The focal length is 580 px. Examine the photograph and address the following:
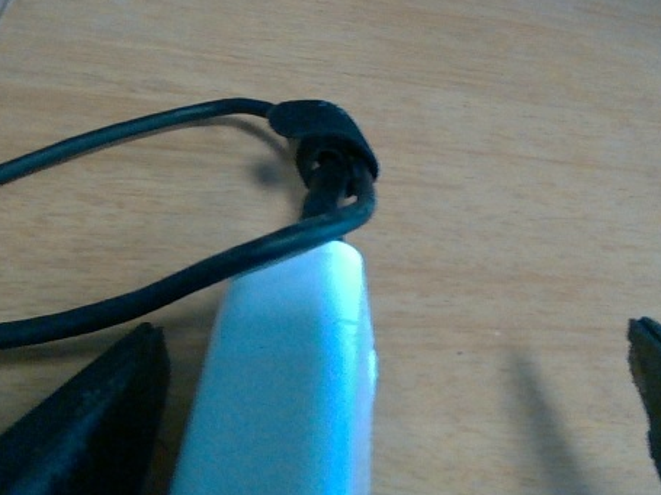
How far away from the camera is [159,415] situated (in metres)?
0.098

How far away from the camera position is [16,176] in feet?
0.457

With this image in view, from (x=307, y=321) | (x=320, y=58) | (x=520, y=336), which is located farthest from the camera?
(x=320, y=58)

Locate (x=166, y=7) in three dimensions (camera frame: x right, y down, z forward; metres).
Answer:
(-0.058, -0.084, 0.201)

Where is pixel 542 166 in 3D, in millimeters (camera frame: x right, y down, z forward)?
(71, -27, 194)

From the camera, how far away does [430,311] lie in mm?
144

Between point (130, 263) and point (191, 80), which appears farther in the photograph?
point (191, 80)

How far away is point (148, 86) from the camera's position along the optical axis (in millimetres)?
173

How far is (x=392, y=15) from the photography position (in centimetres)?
23.4

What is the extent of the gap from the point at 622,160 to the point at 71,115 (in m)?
0.186

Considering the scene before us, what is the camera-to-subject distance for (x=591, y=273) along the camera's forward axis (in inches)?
6.63

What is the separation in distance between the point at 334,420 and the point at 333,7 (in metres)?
0.185

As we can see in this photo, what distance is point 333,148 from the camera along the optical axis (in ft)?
0.437

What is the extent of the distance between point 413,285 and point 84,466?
92 mm

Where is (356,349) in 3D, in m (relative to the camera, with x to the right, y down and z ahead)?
(0.004, 0.017, 0.098)

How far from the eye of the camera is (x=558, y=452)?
0.131 metres

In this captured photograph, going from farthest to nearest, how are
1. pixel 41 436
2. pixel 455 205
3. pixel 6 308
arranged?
pixel 455 205 → pixel 6 308 → pixel 41 436

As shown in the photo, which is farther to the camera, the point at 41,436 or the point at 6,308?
the point at 6,308

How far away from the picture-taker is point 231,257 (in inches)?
4.12

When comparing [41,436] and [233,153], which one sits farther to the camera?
[233,153]

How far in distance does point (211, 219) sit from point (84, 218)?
0.098 feet

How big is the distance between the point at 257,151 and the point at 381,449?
0.291 feet

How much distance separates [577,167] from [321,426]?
0.153 m
